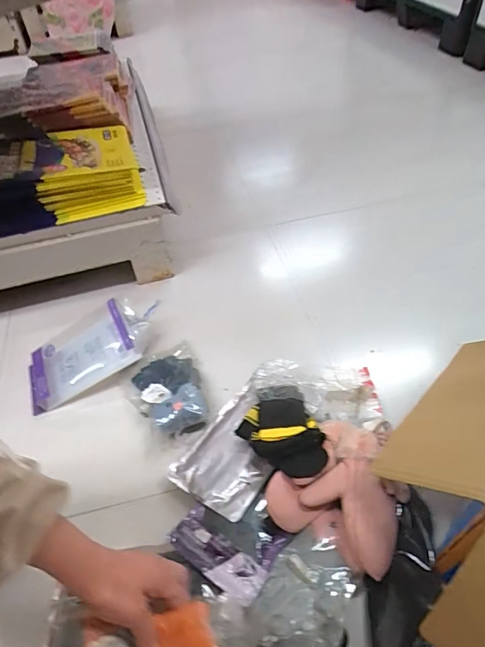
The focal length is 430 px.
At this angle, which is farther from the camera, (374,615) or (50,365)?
(50,365)

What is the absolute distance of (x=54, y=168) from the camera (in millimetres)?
834

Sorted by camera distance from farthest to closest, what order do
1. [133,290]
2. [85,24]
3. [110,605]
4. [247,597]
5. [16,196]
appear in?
[85,24] → [133,290] → [16,196] → [247,597] → [110,605]

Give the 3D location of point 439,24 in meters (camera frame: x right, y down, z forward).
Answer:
(1.010, -1.536, 2.190)

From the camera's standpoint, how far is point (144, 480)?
646mm

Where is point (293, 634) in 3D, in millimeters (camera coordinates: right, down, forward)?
(56, 344, 472)

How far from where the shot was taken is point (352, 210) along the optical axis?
3.452 ft

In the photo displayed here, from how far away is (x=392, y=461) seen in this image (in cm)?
49.0

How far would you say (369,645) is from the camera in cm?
49.2

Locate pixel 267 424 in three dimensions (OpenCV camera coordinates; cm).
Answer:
(3.7, 14.8, 62.4)

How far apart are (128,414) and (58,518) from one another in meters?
0.319

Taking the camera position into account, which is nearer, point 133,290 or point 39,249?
point 39,249

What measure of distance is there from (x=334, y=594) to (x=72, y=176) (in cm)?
80.1

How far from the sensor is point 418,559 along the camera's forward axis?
20.87 inches

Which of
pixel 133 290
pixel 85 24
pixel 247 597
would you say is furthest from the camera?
pixel 85 24

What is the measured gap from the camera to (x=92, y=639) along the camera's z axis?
15.95 inches

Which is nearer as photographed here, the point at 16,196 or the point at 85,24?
the point at 16,196

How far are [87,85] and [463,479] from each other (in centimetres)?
117.3

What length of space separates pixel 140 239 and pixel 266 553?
0.606 meters

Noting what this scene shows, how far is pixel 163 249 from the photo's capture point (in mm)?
888

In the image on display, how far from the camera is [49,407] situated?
0.739m

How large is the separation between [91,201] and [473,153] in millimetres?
947

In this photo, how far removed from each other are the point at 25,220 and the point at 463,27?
5.878 ft
